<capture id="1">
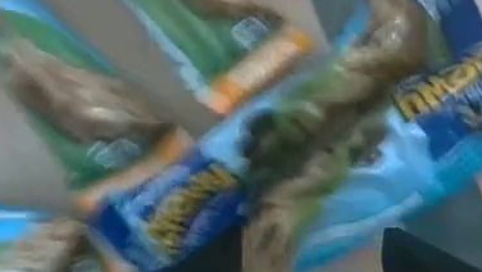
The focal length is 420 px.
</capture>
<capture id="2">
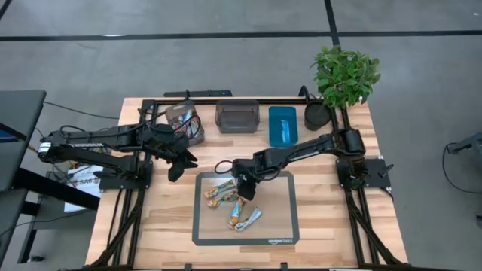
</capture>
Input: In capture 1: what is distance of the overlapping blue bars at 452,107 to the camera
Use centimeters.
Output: 10.6 cm.
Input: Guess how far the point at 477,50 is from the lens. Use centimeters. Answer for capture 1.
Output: 10.7 cm.
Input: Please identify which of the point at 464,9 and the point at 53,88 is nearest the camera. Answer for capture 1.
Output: The point at 464,9.
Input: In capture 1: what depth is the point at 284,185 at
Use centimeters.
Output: 11.3 cm.
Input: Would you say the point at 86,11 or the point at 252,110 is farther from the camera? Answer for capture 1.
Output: The point at 86,11.
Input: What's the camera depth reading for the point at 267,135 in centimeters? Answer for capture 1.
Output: 11.1 cm.
